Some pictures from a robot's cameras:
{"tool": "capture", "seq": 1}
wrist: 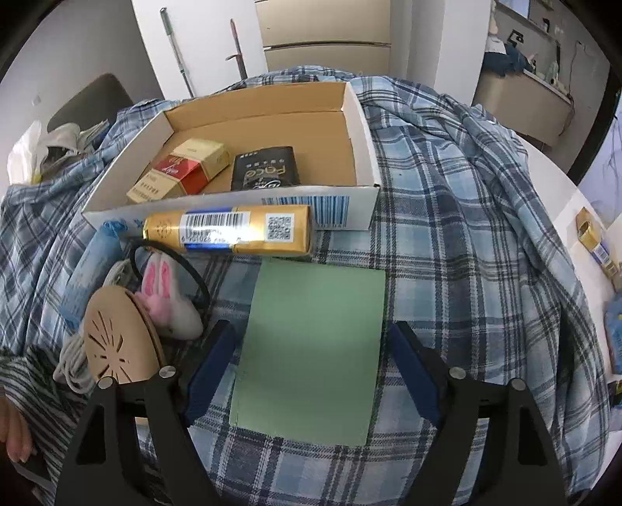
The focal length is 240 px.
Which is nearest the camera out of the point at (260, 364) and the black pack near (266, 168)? The point at (260, 364).
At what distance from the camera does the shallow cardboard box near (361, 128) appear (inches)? 6.1 in.
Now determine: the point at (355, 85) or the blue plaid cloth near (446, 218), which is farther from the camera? The point at (355, 85).
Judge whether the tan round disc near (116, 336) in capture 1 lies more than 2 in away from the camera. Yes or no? Yes.
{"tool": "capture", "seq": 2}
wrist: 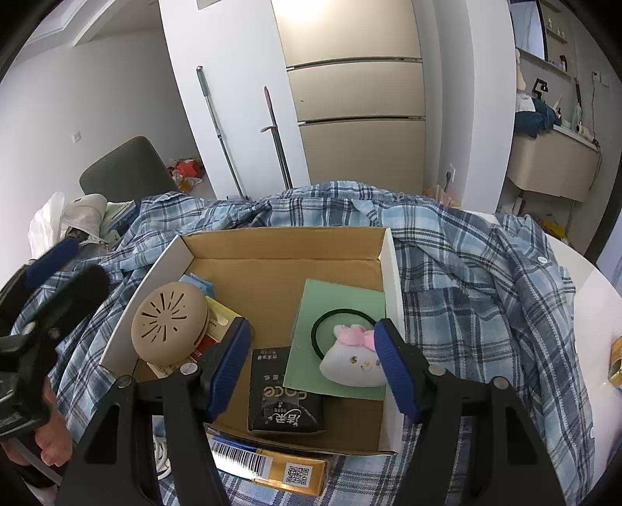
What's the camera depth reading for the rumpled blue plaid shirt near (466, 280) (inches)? 7.5 in.
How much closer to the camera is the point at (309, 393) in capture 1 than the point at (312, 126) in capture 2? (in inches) 30.5 in.
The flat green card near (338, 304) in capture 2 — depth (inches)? 7.3 in.
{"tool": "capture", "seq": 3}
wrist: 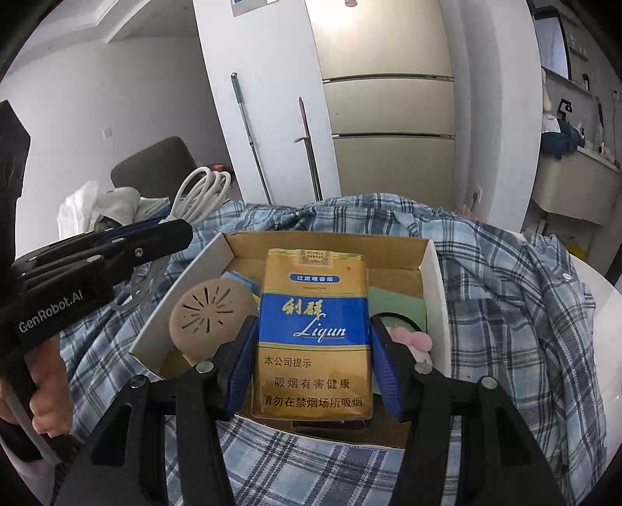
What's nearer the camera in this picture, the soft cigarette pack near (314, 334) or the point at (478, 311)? The soft cigarette pack near (314, 334).
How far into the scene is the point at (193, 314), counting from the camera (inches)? 7.2 in.
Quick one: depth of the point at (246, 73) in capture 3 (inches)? 46.7 in.
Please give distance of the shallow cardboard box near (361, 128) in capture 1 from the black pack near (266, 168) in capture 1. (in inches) 3.0 in.
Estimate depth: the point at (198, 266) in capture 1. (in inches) 5.9 in.
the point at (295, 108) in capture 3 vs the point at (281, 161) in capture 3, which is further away The point at (281, 161) in capture 3.
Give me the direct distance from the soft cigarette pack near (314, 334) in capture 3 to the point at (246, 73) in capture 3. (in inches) 67.5 in.
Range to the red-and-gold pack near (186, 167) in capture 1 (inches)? 6.6 in.
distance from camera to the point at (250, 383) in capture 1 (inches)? 4.0 in.
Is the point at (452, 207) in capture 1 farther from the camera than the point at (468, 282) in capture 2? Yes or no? No.
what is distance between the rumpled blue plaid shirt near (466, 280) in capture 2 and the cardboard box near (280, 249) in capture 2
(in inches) 7.5 in.
